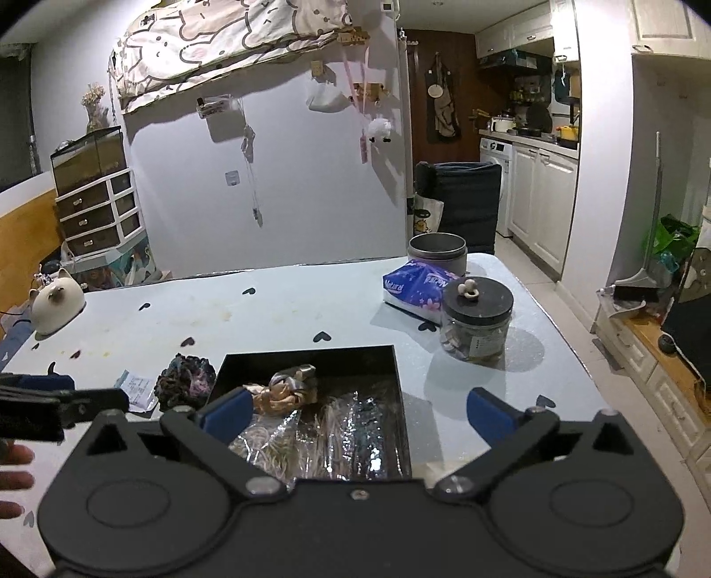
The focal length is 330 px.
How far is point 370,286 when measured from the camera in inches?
24.27

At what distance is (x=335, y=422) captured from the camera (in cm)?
33.6

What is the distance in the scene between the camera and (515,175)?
2284 millimetres

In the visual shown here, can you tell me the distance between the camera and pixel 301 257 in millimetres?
1344

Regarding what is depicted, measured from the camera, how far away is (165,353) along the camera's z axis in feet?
1.58

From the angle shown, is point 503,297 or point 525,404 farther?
point 503,297

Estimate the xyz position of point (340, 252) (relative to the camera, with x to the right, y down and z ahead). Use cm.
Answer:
(-9.2, -23.3, 134.3)

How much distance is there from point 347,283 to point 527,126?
8.857 ft

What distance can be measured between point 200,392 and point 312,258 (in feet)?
3.34

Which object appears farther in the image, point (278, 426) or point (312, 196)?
point (312, 196)

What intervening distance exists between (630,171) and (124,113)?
2.22 meters

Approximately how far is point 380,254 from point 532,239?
1491 mm

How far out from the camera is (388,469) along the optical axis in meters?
0.28

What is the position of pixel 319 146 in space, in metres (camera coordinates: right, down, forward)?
(-0.162, -0.600, 1.113)

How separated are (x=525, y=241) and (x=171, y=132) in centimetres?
242.1

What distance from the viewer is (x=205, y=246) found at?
1299 mm

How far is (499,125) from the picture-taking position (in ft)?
7.92

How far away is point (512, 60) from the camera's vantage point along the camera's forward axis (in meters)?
1.93

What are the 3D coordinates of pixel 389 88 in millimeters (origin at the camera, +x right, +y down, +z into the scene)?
(95, -792, 996)

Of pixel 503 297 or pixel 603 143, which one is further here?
pixel 603 143

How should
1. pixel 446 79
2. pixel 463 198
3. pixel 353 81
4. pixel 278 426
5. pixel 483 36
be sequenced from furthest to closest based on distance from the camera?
1. pixel 446 79
2. pixel 483 36
3. pixel 463 198
4. pixel 353 81
5. pixel 278 426

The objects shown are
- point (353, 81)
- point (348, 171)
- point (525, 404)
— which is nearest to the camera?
point (525, 404)

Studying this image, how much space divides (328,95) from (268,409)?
1095mm
